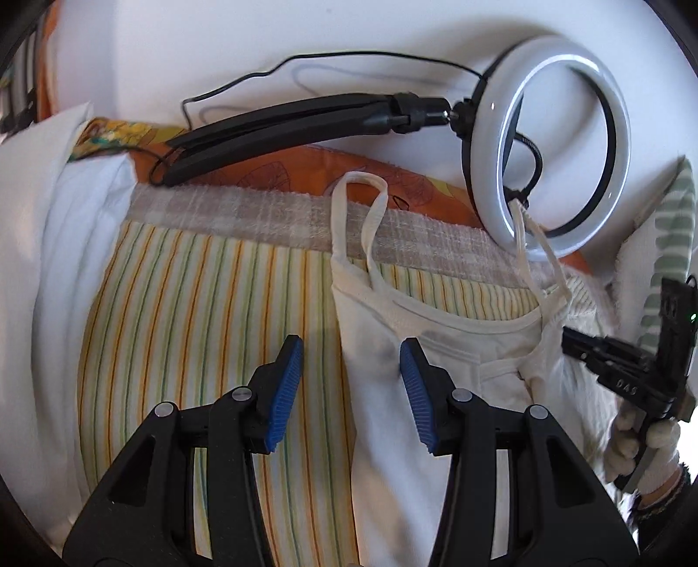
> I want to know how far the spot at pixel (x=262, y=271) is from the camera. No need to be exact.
about 0.14 m
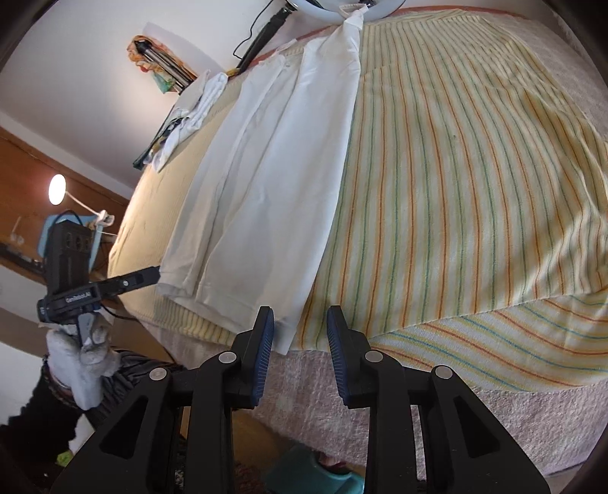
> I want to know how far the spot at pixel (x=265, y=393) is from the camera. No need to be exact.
about 0.13 m
